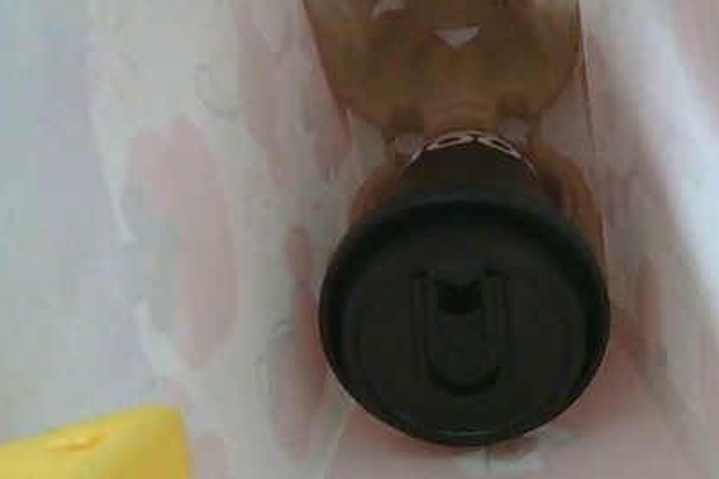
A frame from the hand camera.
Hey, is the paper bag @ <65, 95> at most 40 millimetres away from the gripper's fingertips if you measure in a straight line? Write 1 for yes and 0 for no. 0
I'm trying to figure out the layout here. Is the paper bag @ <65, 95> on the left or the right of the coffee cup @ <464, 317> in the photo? left
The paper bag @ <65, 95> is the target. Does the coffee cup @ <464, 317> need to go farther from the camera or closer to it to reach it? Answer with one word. closer
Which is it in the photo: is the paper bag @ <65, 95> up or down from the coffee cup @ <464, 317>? up
